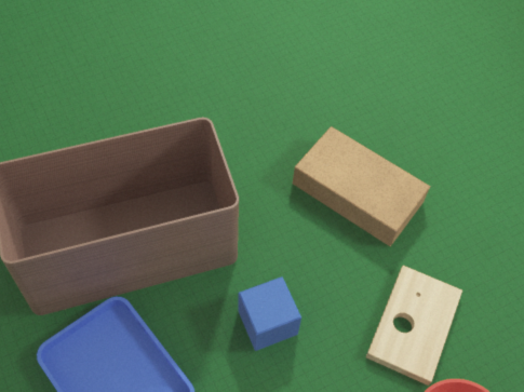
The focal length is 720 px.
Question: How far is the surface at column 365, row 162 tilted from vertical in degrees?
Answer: approx. 90 degrees

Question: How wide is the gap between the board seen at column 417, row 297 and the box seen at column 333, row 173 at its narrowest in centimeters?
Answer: approx. 2.2 cm

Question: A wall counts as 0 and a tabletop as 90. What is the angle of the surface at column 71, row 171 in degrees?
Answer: approx. 0 degrees

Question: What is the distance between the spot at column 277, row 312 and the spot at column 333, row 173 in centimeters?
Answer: approx. 14.1 cm

